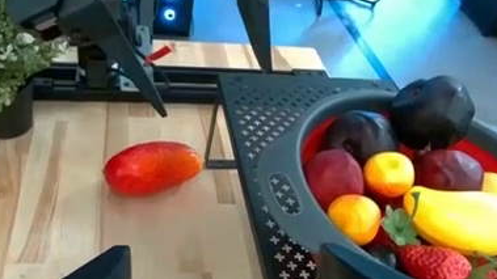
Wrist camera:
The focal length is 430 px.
Suppose the red fruit @ (159, 164) and the dark fruit @ (433, 108) trade spots. Would the red fruit @ (159, 164) then be the one farther left in the image?

no

If a bug swapped left and right in a detector, which object would it wrongly call the left one, the red fruit @ (159, 164) or the dark fruit @ (433, 108)?

the dark fruit

